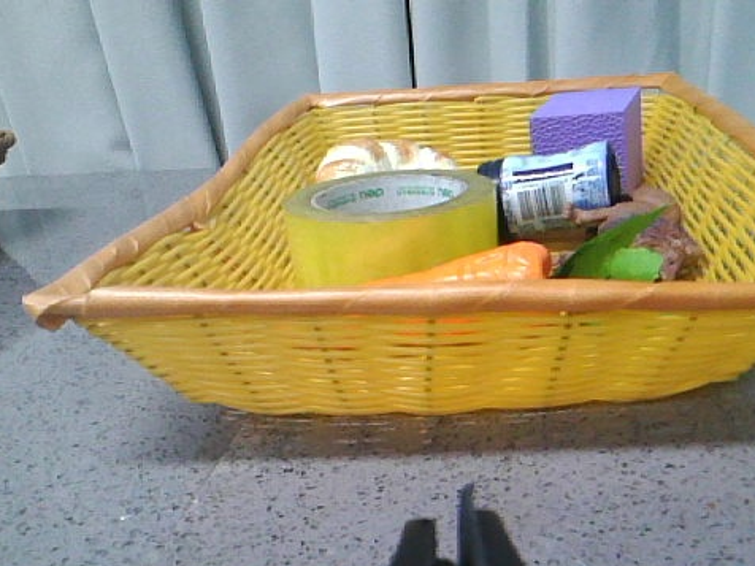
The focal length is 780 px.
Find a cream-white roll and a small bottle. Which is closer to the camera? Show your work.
Cream-white roll: at (381, 157), depth: about 50.4 cm
Small bottle: at (548, 184), depth: about 43.7 cm
Depths: 43.7 < 50.4
Answer: small bottle
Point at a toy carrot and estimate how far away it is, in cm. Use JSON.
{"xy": [467, 263], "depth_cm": 33.0}
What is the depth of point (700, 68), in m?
0.700
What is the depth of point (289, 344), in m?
0.268
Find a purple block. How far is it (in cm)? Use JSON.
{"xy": [587, 121], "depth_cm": 48.0}
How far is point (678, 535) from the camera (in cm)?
24.0
